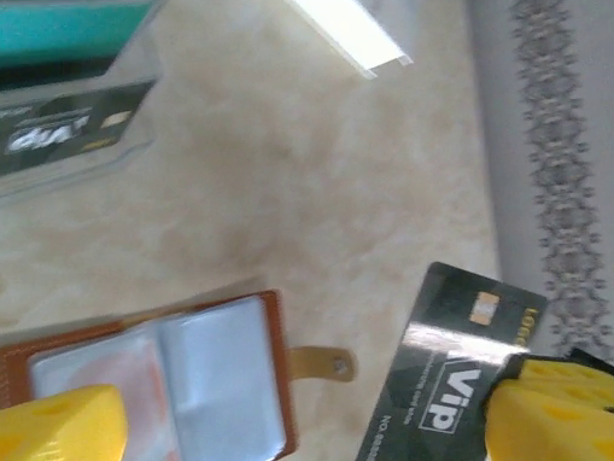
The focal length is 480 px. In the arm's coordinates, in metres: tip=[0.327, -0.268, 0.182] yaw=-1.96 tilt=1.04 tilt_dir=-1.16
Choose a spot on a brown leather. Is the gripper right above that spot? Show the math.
Brown leather: pixel (11, 360)
Spot straight below the gripper: (12, 370)
Offset right in the image ≈ -0.001 m
Offset up in the image ≈ 0.004 m
Image right, in the arm's axes = (cos(yaw), sin(yaw)) = (cos(-1.96), sin(-1.96)) = (-0.379, -0.925)
Image up, in the arm's axes = (-sin(yaw), cos(yaw)) = (0.925, -0.379)
Move = offset right × image right + offset up × image up = -0.001 × (-0.379, -0.925) + 0.004 × (0.925, -0.379) = (0.004, -0.001) m
New position = tip + move = (0.327, -0.268) + (0.004, -0.001) = (0.331, -0.269) m
Distance to move = √(0.004² + (-0.001)²) = 0.004 m
Lined up (within 0.02 m)? 0.004 < 0.02, so yes
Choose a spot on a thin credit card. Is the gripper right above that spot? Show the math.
Thin credit card: pixel (424, 451)
Spot straight below the gripper: (12, 370)
Offset right in the image ≈ 0.089 m
Offset up in the image ≈ -0.025 m
Image right, in the arm's axes = (cos(yaw), sin(yaw)) = (cos(-1.96), sin(-1.96)) = (-0.379, -0.925)
Image up, in the arm's axes = (-sin(yaw), cos(yaw)) = (0.925, -0.379)
Move = offset right × image right + offset up × image up = 0.089 × (-0.379, -0.925) + (-0.025) × (0.925, -0.379) = (-0.057, -0.073) m
New position = tip + move = (0.327, -0.268) + (-0.057, -0.073) = (0.270, -0.341) m
Distance to move = √((-0.057)² + (-0.073)²) = 0.093 m
Lined up (within 0.02 m)? 0.093 ≥ 0.02, so no
